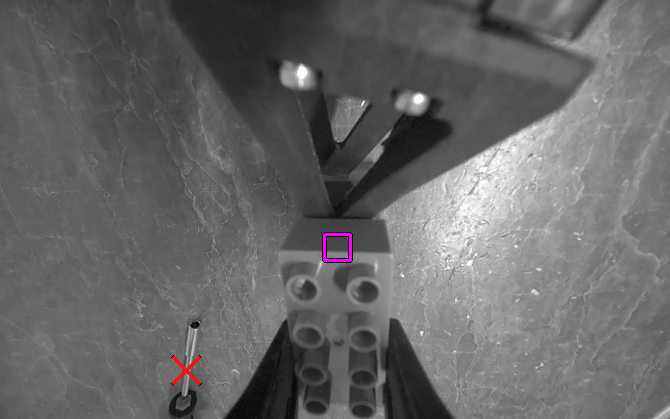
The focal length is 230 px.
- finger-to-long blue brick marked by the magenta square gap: 4.7 cm.
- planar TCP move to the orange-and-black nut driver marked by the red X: Left 14.9 cm, down 15.2 cm.
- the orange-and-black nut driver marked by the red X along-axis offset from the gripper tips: 7.4 cm.
